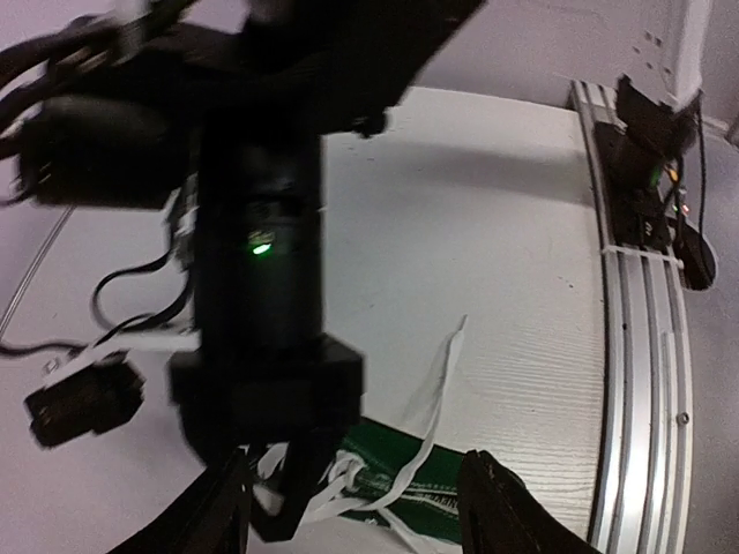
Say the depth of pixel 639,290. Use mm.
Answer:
317mm
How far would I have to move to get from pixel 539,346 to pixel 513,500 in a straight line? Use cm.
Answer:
28.1cm
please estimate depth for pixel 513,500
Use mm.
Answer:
66mm
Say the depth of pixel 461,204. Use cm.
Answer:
40.6cm
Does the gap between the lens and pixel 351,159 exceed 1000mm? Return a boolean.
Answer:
false
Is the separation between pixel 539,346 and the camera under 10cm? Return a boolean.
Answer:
false
